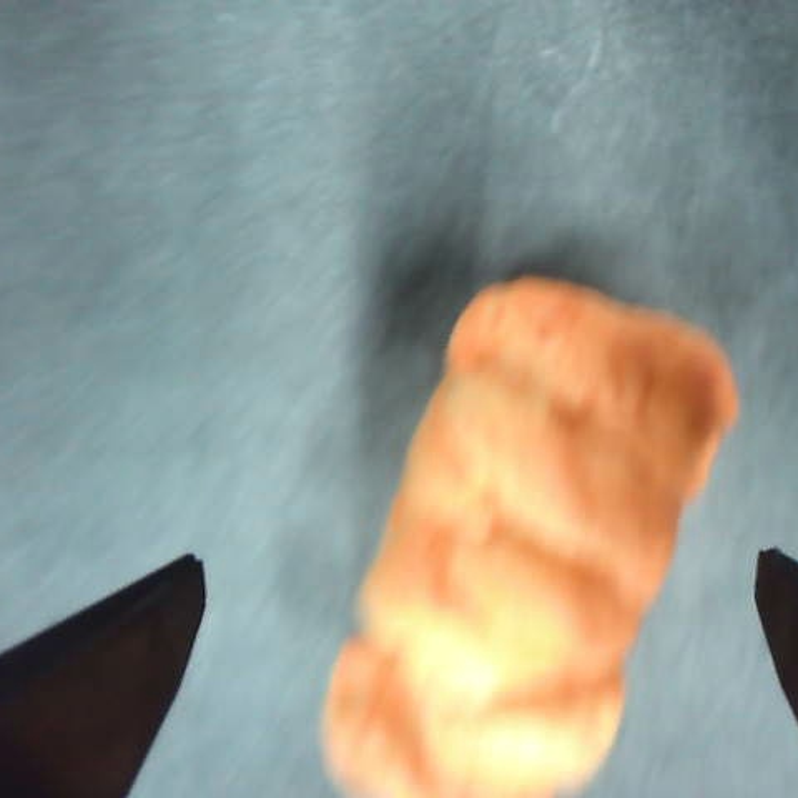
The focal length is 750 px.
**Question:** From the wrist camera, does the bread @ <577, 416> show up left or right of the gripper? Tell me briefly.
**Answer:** Pretty sure it's right.

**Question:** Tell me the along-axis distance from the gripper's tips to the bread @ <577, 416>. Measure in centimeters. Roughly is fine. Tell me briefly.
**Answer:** About 1 centimetre, forward only.

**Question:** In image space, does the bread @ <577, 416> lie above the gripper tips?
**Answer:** Yes.

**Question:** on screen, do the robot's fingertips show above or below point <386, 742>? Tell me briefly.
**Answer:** In the frame, the robot's fingertips are above point <386, 742>.

